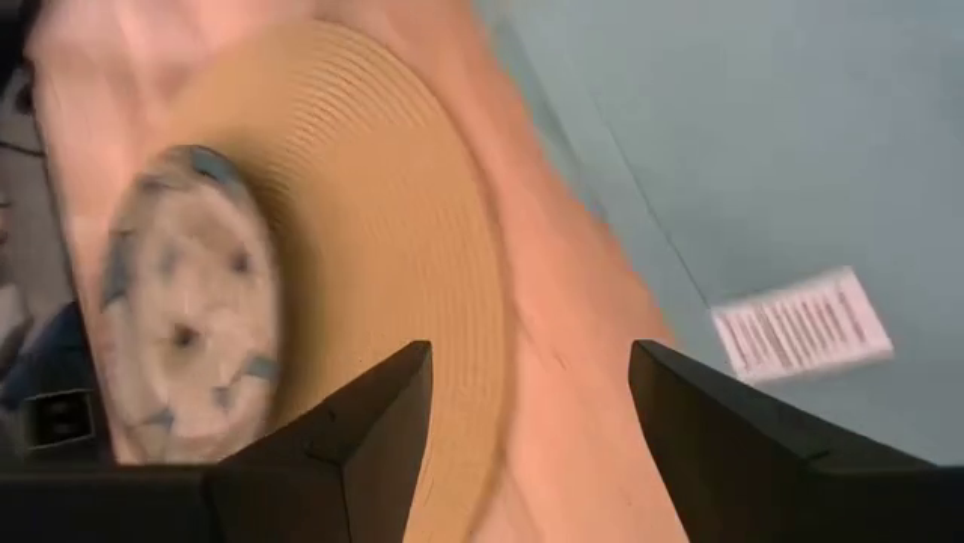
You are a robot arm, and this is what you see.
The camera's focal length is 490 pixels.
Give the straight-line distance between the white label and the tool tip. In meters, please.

approx. 0.101 meters

